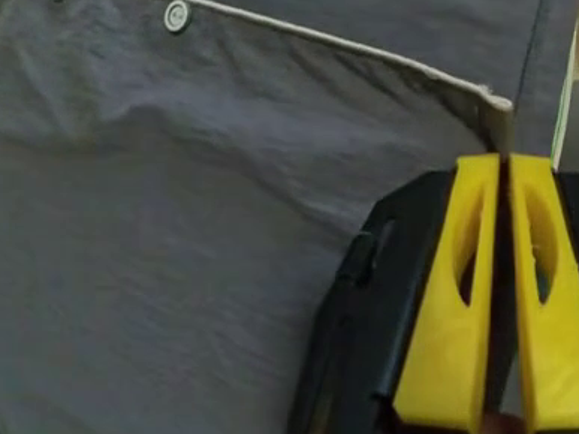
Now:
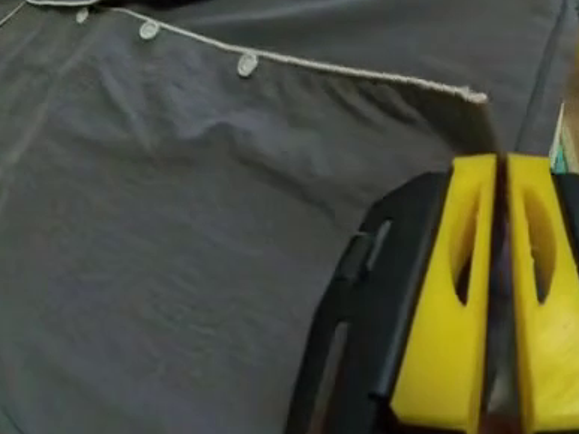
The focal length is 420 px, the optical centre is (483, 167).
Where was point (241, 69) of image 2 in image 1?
[170, 22]
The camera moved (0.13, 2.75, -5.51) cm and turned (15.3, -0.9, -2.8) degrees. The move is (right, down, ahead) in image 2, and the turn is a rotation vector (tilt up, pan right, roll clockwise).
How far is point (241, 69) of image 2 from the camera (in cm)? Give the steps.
Same point in image 1: (170, 22)
Lens distortion: too large to triangulate
Depth ≈ 24.6 cm
